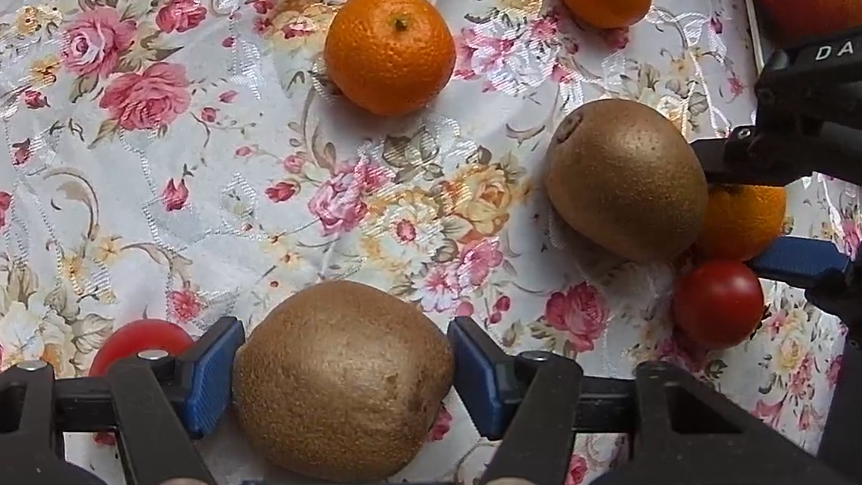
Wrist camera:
The true width of the kiwi at 342,377 is 1.9 inches.
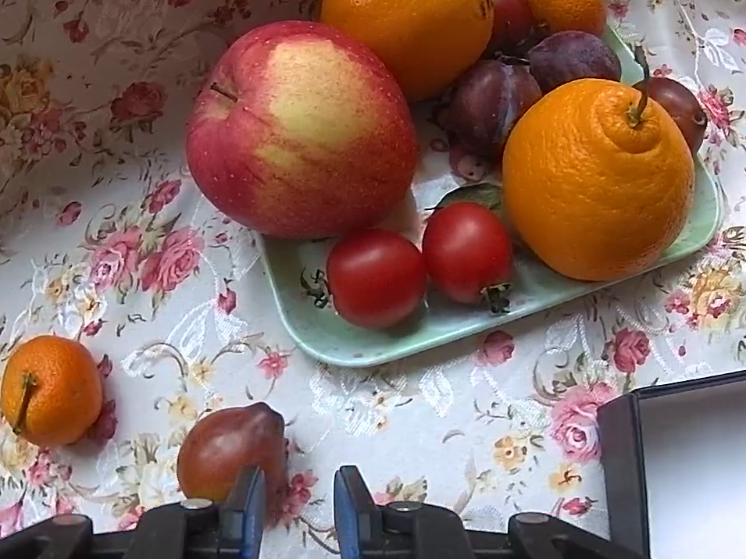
The true width of the cherry tomato at 377,274 is 1.3 inches.
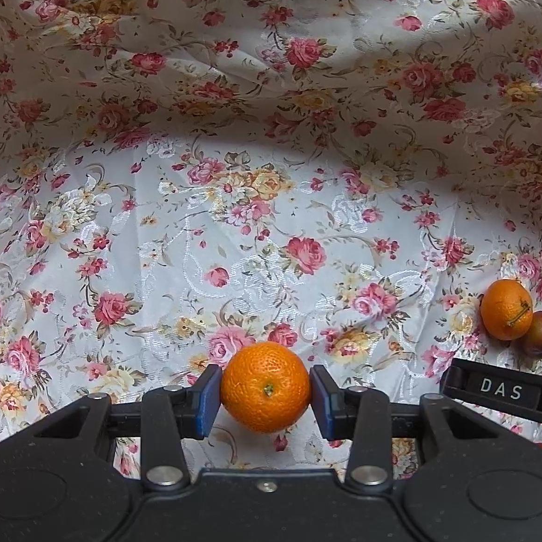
The true width of the mandarin at 264,380 is 1.4 inches.
